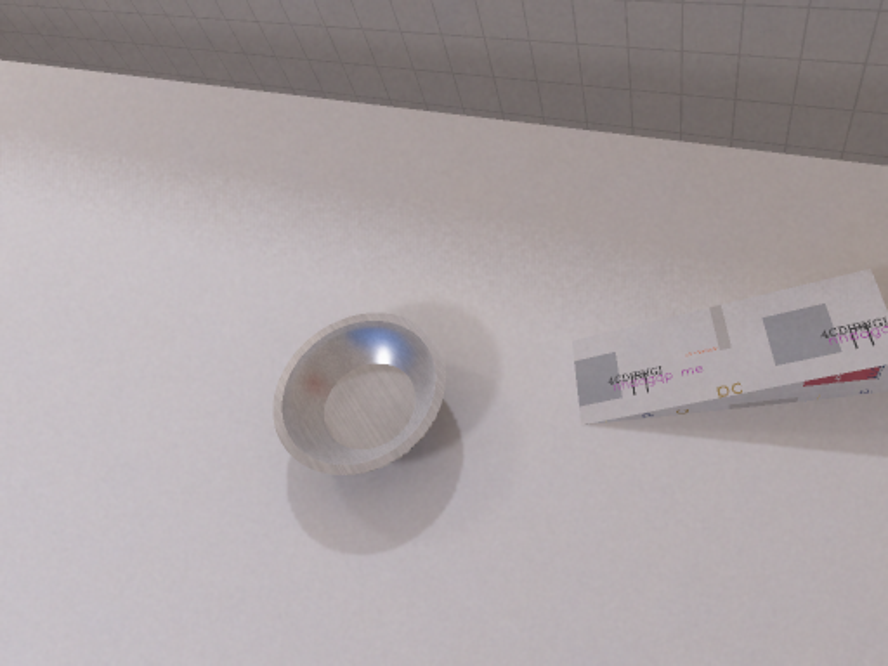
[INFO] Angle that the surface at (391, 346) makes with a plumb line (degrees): 46
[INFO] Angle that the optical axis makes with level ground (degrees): 54
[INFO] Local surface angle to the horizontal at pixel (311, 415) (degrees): 41
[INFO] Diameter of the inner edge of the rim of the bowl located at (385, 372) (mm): 71
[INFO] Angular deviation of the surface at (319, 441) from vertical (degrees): 48
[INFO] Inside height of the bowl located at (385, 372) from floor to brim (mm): 16
